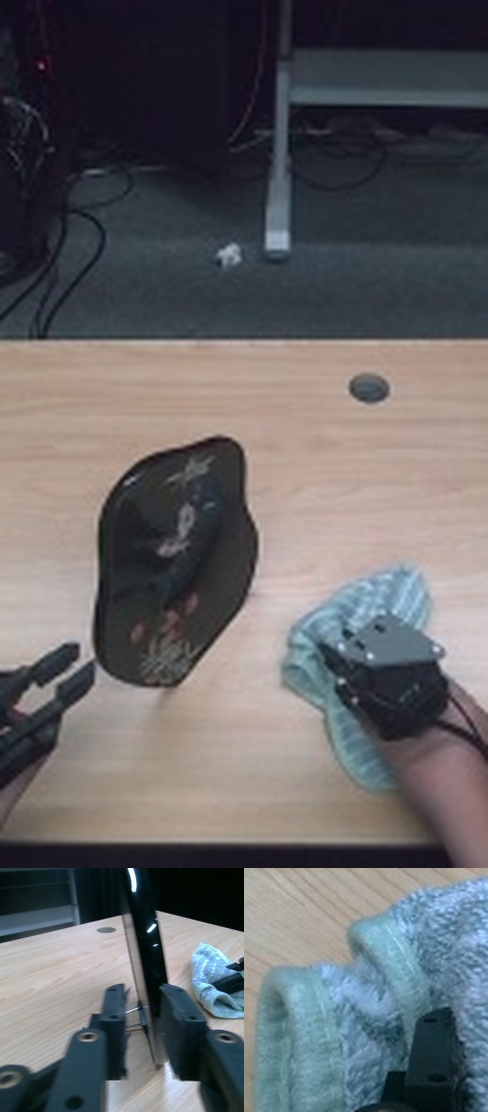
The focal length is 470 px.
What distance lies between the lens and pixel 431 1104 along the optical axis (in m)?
0.07

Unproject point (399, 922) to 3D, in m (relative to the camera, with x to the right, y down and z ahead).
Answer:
(0.007, -0.014, 0.096)

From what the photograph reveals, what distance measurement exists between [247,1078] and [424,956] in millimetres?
56

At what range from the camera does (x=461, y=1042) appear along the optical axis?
0.08m

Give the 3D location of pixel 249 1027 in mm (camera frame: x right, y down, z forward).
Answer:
(-30, 10, 129)

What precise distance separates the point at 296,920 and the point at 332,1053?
73 millimetres

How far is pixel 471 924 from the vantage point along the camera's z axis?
0.288ft

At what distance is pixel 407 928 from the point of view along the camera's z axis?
95mm

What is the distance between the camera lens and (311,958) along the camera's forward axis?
0.473ft

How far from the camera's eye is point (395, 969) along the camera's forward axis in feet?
0.30

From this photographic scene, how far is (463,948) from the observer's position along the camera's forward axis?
88mm

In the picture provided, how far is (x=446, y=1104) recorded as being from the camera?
68 millimetres

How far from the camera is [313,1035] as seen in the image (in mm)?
92

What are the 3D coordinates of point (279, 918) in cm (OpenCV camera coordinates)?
(-2.6, -2.2, 15.4)
